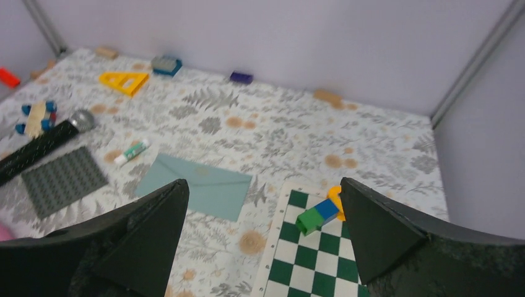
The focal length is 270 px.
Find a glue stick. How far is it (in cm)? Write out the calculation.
Location: (139, 148)
Edges: (116, 163), (148, 141)
Size in the image = sqrt((148 - 116)^2 + (163 - 141)^2) = 39 px
Real size ≈ 8.3 cm
Distance = focal length * real size / size in the image = 270 * 8.3 / 39 = 57.5 cm
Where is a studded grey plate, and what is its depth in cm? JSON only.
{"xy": [66, 179], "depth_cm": 54.4}
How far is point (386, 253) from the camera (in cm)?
9.4
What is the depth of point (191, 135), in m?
0.649
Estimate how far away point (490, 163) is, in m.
0.503
